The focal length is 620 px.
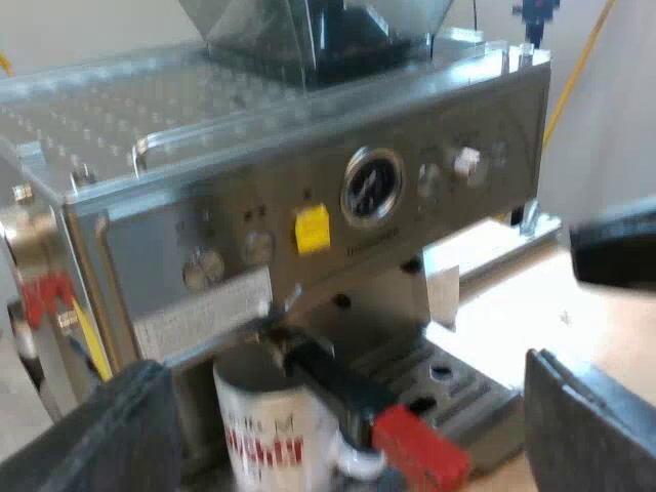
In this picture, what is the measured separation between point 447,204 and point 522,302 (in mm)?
377

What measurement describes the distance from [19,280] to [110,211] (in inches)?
3.62

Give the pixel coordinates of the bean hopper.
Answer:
[318, 31]

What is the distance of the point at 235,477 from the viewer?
44.8 centimetres

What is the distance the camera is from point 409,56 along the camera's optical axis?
38.3 cm

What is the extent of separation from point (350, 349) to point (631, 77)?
924 millimetres

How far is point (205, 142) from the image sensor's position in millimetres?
271

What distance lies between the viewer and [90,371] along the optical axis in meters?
0.386

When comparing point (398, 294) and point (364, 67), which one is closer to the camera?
point (364, 67)

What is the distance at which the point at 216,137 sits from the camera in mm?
276

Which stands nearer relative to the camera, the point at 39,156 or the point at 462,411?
the point at 39,156

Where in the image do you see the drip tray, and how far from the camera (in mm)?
[466, 396], 508 mm

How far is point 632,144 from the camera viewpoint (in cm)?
120.8

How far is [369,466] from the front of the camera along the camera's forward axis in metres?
0.431

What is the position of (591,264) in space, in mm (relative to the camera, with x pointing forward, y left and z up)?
(247, -101, -1)

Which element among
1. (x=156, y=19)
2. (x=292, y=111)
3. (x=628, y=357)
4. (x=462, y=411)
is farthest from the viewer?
(x=156, y=19)

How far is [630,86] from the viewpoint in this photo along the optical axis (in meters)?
1.174

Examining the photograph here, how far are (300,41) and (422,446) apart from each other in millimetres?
227

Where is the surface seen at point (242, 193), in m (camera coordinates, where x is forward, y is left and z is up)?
(0.278, 0.042, 0.031)

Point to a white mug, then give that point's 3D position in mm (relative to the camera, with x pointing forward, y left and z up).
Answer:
[269,437], at (397, 43, -112)
